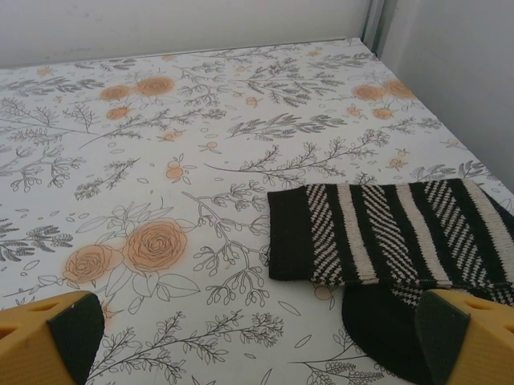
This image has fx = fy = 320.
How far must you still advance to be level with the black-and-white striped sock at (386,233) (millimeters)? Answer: 98 millimeters
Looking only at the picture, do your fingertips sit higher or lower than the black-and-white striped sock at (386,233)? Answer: lower
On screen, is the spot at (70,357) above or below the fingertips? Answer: below
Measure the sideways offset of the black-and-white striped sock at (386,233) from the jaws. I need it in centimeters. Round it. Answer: right by 8 centimeters
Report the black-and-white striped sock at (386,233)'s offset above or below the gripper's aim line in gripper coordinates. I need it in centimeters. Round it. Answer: down by 4 centimeters
